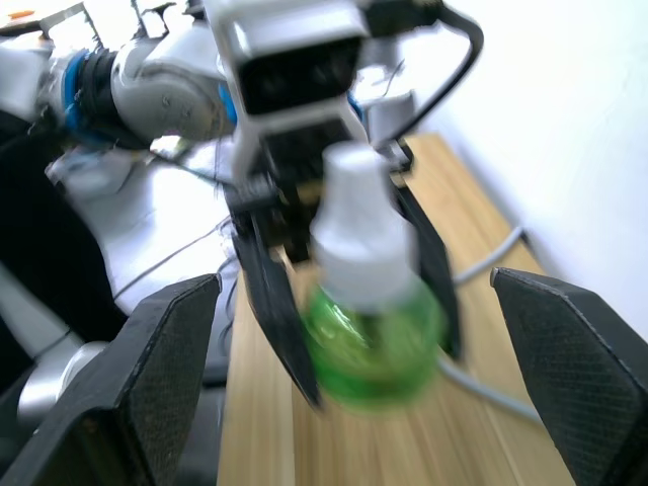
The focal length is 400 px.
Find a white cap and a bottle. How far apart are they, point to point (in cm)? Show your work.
White cap: pixel (362, 242), depth ≈ 9.9 cm
Bottle: pixel (375, 321), depth ≈ 11.1 cm
Offset across the image ≈ 2.3 cm
Depth offset = 11.1 - 9.9 = 1.2 cm
Total distance = sqrt(offset across the image^2 + depth offset^2) = sqrt(2.3^2 + 1.2^2) = 2.6 cm
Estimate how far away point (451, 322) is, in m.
0.126
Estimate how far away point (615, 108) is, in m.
0.265
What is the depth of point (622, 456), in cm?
6.1
